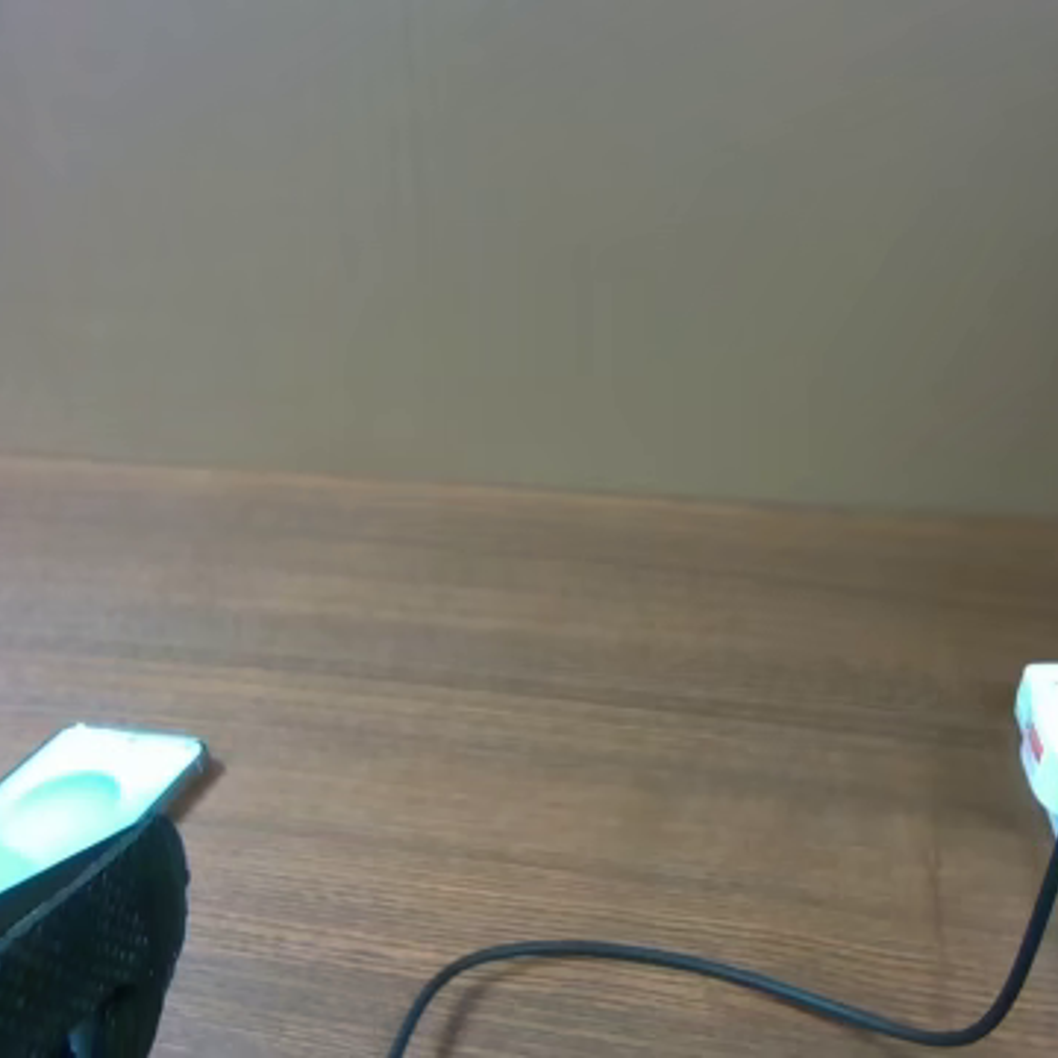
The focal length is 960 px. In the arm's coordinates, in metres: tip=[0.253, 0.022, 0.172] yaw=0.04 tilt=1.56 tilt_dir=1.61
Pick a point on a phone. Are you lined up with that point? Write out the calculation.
Phone: pixel (104, 774)
Spot straight below the gripper: below the picture
Gap right in the picture ≈ -0.209 m
Gap up in the picture ≈ 0.221 m
Picture right, in the arm's axes = (cos(yaw), sin(yaw)) = (cos(0.04), sin(0.04)) = (0.999, 0.040)
Picture up, in the arm's axes = (-sin(yaw), cos(yaw)) = (-0.040, 0.999)
Move = gap right × picture right + gap up × picture up = -0.209 × (0.999, 0.040) + 0.221 × (-0.040, 0.999) = (-0.218, 0.212) m
New position = tip + move = (0.253, 0.022) + (-0.218, 0.212) = (0.035, 0.234) m
Length of the move = √((-0.218)² + 0.212²) = 0.304 m
Lined up (within 0.02 m)? 0.304 ≥ 0.02, so no
